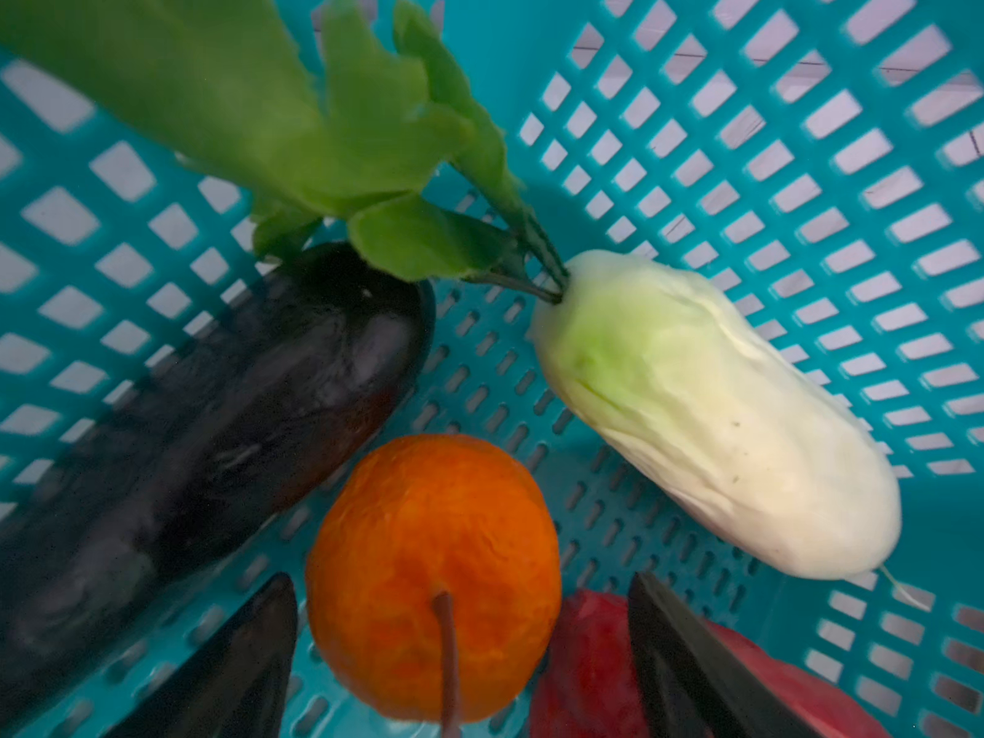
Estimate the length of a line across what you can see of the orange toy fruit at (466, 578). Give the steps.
Actual size ≈ 5.6 cm
Edges: (306, 575), (559, 580)
Size in pixels = √((559 - 306)² + (580 - 575)²) = 253 px
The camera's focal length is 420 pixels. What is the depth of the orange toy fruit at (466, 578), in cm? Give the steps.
Depth = focal length · actual size / size in pixels = 420 · 5.6 / 253 = 9.3 cm
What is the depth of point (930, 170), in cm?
8.8
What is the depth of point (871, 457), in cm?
11.4
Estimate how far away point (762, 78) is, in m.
0.094
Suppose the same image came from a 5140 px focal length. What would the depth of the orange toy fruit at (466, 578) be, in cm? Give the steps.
Depth = focal length · actual size / size in pixels = 5140 · 5.6 / 253 = 113.8 cm
